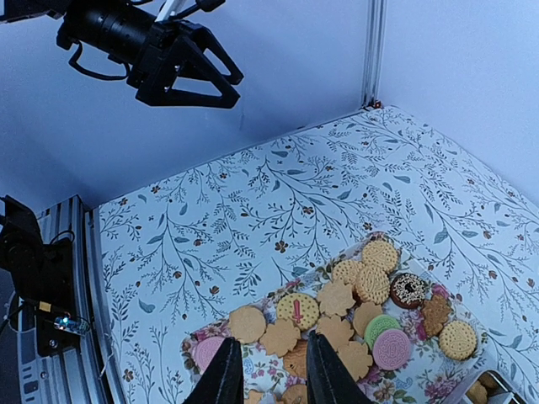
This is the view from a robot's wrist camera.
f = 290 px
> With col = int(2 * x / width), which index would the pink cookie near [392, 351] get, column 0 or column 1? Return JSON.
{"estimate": "column 1"}
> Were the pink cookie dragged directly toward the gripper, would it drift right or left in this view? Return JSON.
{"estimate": "left"}
